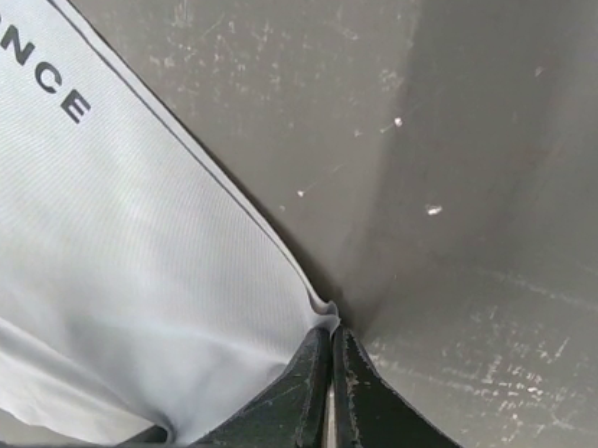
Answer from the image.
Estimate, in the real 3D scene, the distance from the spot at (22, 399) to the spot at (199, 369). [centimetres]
10.2
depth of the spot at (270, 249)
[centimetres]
14.0
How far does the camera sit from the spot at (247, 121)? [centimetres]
12.5
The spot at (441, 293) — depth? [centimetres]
12.9
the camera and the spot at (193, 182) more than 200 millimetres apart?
no
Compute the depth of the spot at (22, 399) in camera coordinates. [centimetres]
23.3
